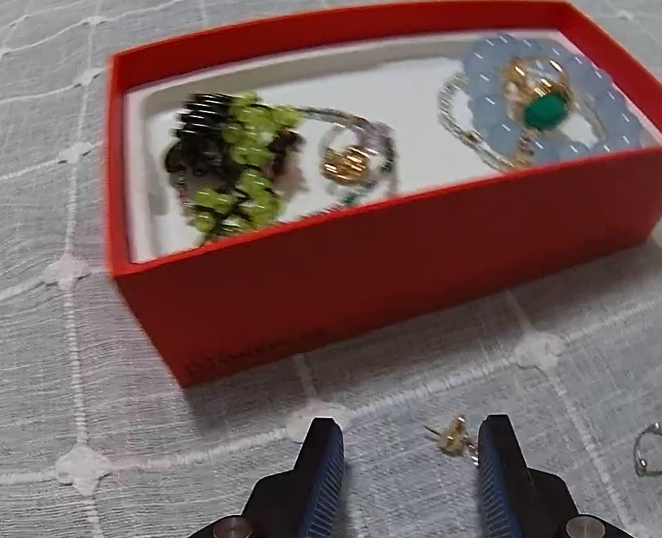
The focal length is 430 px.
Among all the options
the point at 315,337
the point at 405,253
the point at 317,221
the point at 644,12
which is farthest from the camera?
the point at 644,12

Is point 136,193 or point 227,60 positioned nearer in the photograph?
point 136,193

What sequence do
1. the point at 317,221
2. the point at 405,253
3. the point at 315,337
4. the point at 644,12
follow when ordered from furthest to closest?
the point at 644,12
the point at 315,337
the point at 405,253
the point at 317,221

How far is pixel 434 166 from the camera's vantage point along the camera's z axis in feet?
0.483

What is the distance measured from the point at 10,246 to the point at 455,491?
7.26 inches

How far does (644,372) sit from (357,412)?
0.311ft

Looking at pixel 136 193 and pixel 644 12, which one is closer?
pixel 136 193

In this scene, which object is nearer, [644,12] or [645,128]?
[645,128]

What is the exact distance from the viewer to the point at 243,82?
0.530ft

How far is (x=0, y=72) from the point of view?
0.861 feet

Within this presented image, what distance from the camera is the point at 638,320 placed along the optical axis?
153 millimetres

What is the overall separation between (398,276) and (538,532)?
7.6 cm

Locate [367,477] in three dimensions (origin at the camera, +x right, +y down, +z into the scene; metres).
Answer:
(0.009, 0.056, 0.129)

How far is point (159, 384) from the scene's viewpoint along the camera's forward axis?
14.5 cm

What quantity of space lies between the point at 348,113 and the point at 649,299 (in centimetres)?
12.4

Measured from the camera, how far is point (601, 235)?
155 mm

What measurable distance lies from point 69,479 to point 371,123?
0.141m

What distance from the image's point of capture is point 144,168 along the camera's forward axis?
0.137m

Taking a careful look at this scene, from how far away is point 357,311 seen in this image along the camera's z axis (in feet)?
0.467

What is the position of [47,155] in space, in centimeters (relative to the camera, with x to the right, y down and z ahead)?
(-13.3, -5.2, 20.8)

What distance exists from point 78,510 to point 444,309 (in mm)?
129

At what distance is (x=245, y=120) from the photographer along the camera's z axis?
141 mm

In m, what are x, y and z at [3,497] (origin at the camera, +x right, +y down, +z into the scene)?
(-0.103, 0.066, 0.121)
